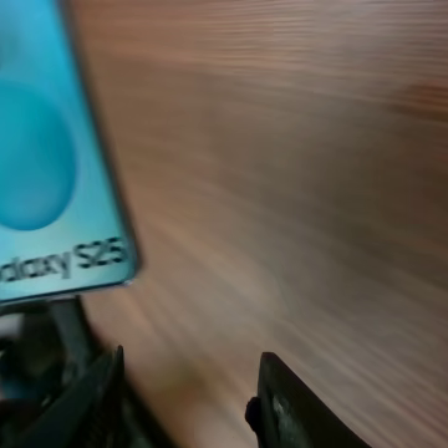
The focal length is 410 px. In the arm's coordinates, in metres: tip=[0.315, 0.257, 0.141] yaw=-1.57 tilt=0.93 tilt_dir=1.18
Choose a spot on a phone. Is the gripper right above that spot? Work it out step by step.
Phone: pixel (13, 136)
Where the gripper would land: (443, 273)
Error right in the picture ≈ -0.075 m
Error up in the picture ≈ 0.058 m
Picture right, in the arm's axes = (cos(yaw), sin(yaw)) = (cos(-1.57), sin(-1.57)) = (0.001, -1.000)
Picture up, in the arm's axes = (-sin(yaw), cos(yaw)) = (1.000, 0.001)
Move = error right × picture right + error up × picture up = -0.075 × (0.001, -1.000) + 0.058 × (1.000, 0.001) = (0.058, 0.075) m
Target = tip + move = (0.315, 0.257) + (0.058, 0.075) = (0.373, 0.332) m
Distance to move = √(0.058² + 0.075²) = 0.095 m
Lined up (within 0.02 m)? 0.095 ≥ 0.02, so no
